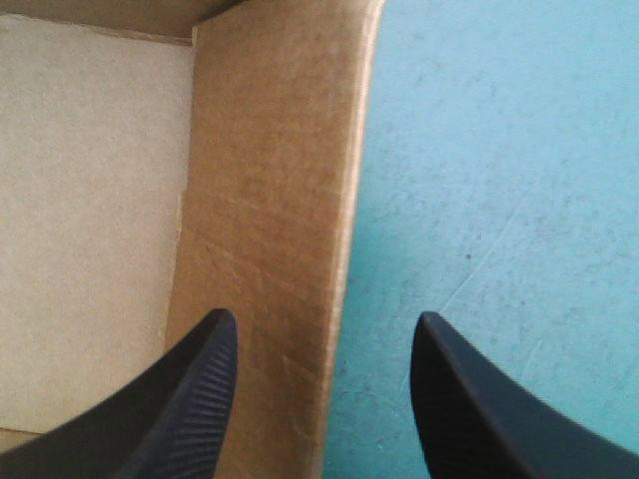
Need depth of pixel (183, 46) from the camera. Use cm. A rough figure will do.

21 centimetres.

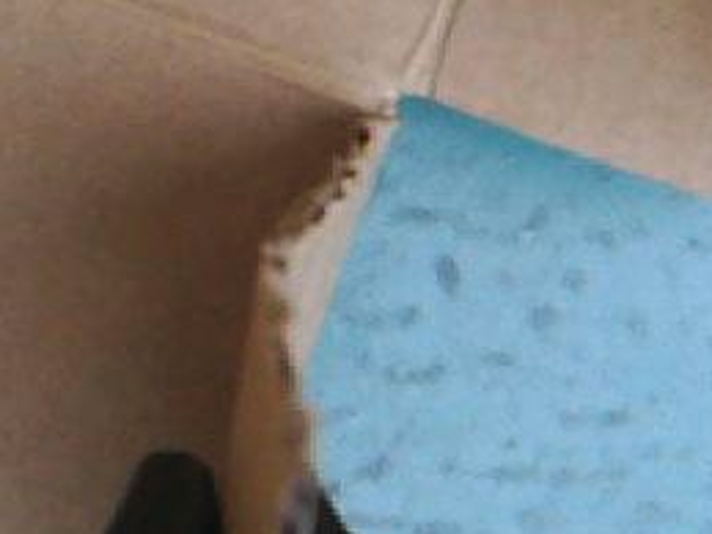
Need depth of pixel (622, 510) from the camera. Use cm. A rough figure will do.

21 centimetres.

